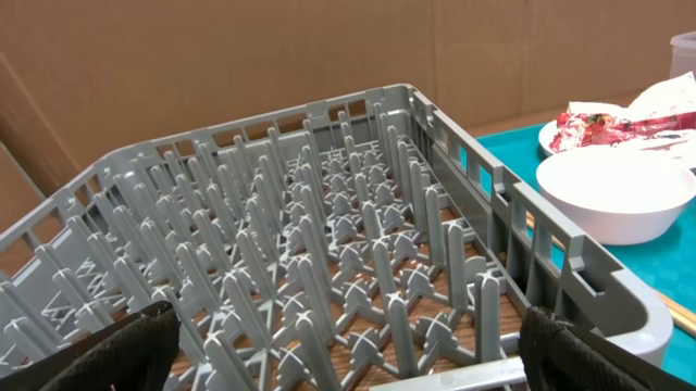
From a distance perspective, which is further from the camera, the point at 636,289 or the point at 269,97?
the point at 269,97

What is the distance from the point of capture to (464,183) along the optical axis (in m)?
0.36

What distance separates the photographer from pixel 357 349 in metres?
0.25

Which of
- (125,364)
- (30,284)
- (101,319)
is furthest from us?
(30,284)

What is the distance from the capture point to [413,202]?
406mm

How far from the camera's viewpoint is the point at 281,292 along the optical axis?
0.33 meters

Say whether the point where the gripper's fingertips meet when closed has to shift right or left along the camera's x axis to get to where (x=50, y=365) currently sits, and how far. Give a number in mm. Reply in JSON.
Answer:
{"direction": "left", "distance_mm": 51}

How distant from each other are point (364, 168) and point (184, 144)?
297mm

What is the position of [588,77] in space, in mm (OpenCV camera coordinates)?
(401, -199, 586)

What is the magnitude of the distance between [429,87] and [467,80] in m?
0.06

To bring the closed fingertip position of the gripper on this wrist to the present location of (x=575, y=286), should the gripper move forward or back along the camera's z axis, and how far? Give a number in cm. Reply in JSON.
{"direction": "forward", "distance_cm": 10.9}

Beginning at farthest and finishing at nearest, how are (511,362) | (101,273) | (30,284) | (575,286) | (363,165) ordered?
(363,165)
(101,273)
(30,284)
(575,286)
(511,362)

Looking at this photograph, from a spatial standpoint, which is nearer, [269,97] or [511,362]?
[511,362]

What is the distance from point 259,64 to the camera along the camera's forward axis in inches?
21.66

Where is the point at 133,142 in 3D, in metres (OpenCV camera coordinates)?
(-0.378, -0.094, 0.614)

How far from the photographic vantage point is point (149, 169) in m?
0.57

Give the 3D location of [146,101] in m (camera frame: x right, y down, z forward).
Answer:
(-0.334, -0.156, 0.577)

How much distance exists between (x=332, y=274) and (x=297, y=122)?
1.005 ft

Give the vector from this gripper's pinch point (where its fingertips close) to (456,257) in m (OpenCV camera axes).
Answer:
(0.078, 0.011, 0.159)

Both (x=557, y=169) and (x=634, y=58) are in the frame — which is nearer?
(x=557, y=169)

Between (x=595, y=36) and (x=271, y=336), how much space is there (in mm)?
641

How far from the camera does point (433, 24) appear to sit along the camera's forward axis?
53.0cm

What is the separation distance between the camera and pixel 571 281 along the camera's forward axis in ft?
0.69

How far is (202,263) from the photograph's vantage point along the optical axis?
39.3 cm

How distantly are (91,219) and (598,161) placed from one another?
61.6 centimetres

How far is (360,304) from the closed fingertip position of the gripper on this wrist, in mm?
212

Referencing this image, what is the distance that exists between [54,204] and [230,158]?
0.745 feet
